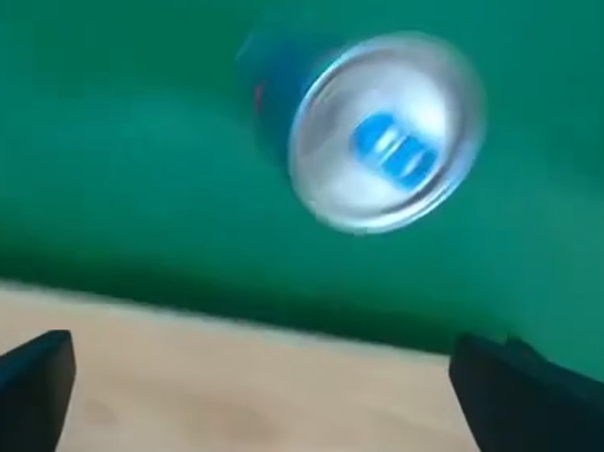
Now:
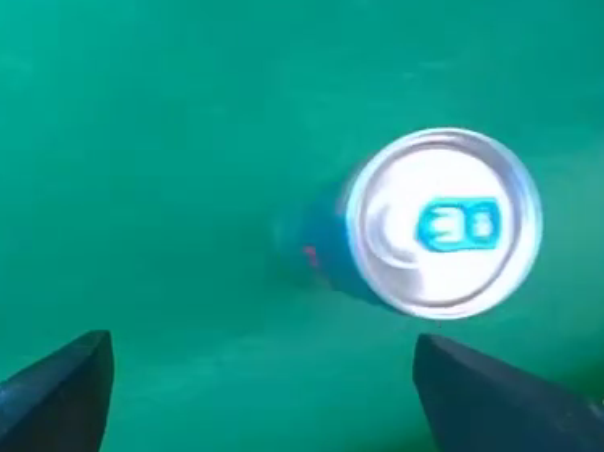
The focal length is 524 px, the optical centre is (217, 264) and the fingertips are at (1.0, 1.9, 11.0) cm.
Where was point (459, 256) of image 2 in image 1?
[370, 177]
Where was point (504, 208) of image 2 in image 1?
[436, 164]
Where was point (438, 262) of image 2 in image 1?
[351, 172]
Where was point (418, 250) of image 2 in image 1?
[345, 150]
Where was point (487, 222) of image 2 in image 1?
[413, 165]
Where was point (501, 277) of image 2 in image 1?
[386, 216]
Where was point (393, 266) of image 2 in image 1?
[318, 150]
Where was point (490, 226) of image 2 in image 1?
[413, 169]
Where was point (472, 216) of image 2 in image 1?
[407, 152]
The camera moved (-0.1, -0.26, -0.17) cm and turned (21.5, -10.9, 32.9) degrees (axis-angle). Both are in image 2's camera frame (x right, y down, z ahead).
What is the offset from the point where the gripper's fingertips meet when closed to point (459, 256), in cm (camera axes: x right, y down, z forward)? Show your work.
Same point in image 1: (370, 177)
Lens distortion: small
Corrected for the turn = (370, 177) rotated by (-21.5, 10.9, -32.9) degrees = (455, 264)
Parallax in y = 264 - 256 = 8 px, too small to triangulate
Estimated depth ~ 14.2 cm
Right of the camera = (x - centre x) * depth / focal length = (459 - 217) * 14.2 / 524 = 6.6 cm
Down from the camera = (y - centre y) * depth / focal length = (256 - 264) * 14.2 / 524 = -0.2 cm
Offset = (right, down, depth) - fingertips = (6.6, -0.2, 14.2) - (1.0, 1.9, 11.0) = (5.6, -2.1, 3.2) cm
Is that point where the fingertips would close? no
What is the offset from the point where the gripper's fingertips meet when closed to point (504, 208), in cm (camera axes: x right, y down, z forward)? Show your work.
Same point in image 1: (436, 164)
Lens distortion: small
Corrected for the turn = (436, 164) rotated by (-21.5, 10.9, -32.9) degrees = (505, 215)
Parallax in y = 215 - 208 = 7 px, too small to triangulate
Estimated depth ~ 14.5 cm
Right of the camera ~ 8.1 cm
Down from the camera ~ -1.6 cm
Offset = (right, down, depth) - fingertips = (8.1, -1.6, 14.5) - (1.0, 1.9, 11.0) = (7.1, -3.5, 3.5) cm
Is that point where the fingertips would close? no
